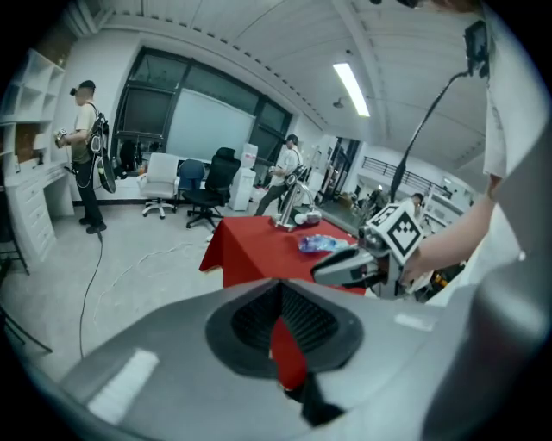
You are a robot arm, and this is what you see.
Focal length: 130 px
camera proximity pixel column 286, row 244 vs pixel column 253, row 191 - Pixel column 286, row 244
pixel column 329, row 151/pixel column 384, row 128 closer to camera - Pixel column 384, row 128
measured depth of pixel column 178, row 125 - 1.64 metres
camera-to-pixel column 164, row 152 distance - 1.66 metres
